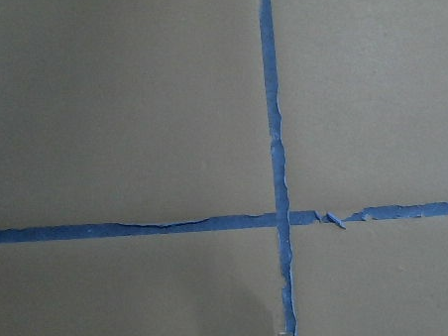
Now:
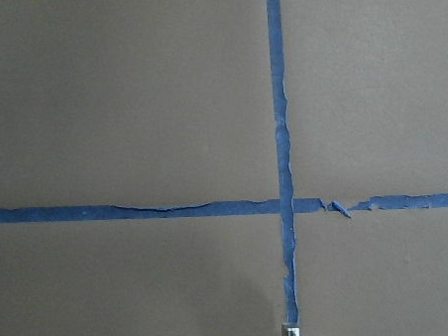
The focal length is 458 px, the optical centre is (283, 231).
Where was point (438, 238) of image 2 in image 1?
[431, 246]
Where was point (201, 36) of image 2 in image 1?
[197, 55]
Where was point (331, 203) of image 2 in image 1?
[326, 215]
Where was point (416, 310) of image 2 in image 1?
[410, 317]
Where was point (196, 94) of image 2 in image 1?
[193, 113]
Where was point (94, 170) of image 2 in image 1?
[98, 190]
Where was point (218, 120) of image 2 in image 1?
[215, 137]
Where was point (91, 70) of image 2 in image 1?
[92, 93]
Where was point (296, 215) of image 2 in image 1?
[292, 227]
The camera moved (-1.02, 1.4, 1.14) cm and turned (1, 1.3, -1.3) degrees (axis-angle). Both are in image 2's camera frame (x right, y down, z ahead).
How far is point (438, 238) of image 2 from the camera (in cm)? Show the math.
Match in image 1: (431, 246)
Lens distortion: small
With the camera's turn undone = (431, 246) rotated by (-1, -1.3, 1.3) degrees = (419, 257)
Parallax in x = 419 - 438 = -19 px
Pixels from centre = 419 - 283 = 136 px
Depth = (focal length × move right - pixels from centre × move ahead) / parallax = (458 × (-1.02) - 136 × 1.14) / (-19) = (-467.16 - 155.04) / (-19) = -622.2 / (-19) = 32.7 cm
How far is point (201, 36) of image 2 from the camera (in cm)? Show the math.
Match in image 1: (197, 55)
Lens distortion: small
With the camera's turn undone = (197, 55) rotated by (-1, -1.3, 1.3) degrees = (191, 61)
Parallax in y = 61 - 36 = 25 px
Pixels from centre = 61 - 231 = -170 px
Depth = (focal length × move down - pixels from centre × move ahead) / parallax = (458 × 1.4 - (-170) × 1.14) / 25 = (641.2 - (-193.8)) / 25 = 835 / 25 = 33.4 cm
